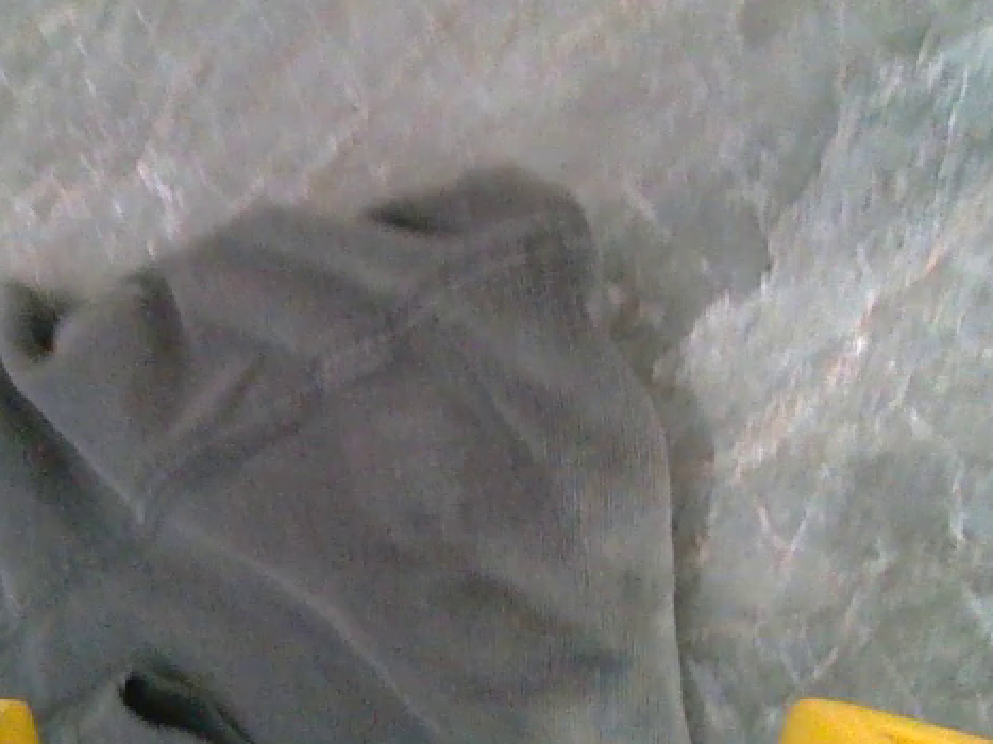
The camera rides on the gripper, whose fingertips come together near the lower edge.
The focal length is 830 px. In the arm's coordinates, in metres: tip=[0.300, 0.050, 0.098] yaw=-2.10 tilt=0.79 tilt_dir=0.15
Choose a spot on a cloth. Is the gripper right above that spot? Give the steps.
Cloth: at (294, 513)
Where the gripper would land: (616, 657)
Error right in the image ≈ -0.070 m
Error up in the image ≈ 0.029 m
Image right, in the arm's axes = (cos(yaw), sin(yaw)) = (cos(-2.10), sin(-2.10)) = (-0.505, -0.863)
Image up, in the arm's axes = (-sin(yaw), cos(yaw)) = (0.863, -0.505)
Move = error right × image right + error up × image up = -0.070 × (-0.505, -0.863) + 0.029 × (0.863, -0.505) = (0.060, 0.046) m
Target = tip + move = (0.300, 0.050) + (0.060, 0.046) = (0.360, 0.096) m
Length of the move = √(0.060² + 0.046²) = 0.076 m
Lined up (within 0.02 m)? 0.076 ≥ 0.02, so no
